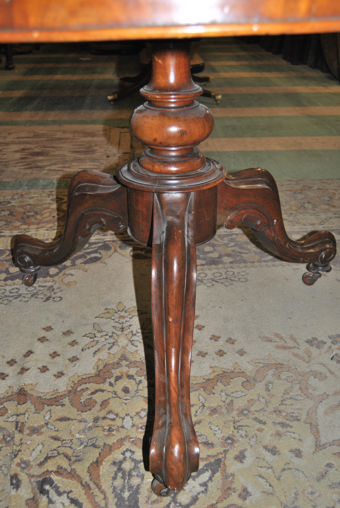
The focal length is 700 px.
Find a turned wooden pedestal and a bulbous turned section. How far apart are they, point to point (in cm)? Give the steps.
Turned wooden pedestal: pixel (172, 229), depth ≈ 145.8 cm
Bulbous turned section: pixel (172, 114), depth ≈ 146.7 cm
Offset in the image plane ≈ 24.3 cm
Depth offset = 146.7 - 145.8 = 0.9 cm
Total distance = √(offset in the image plane² + depth offset²) = √(24.3² + 0.9²) = 24.3 cm
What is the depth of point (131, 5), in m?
0.952
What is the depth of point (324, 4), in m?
0.958
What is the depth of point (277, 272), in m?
2.160
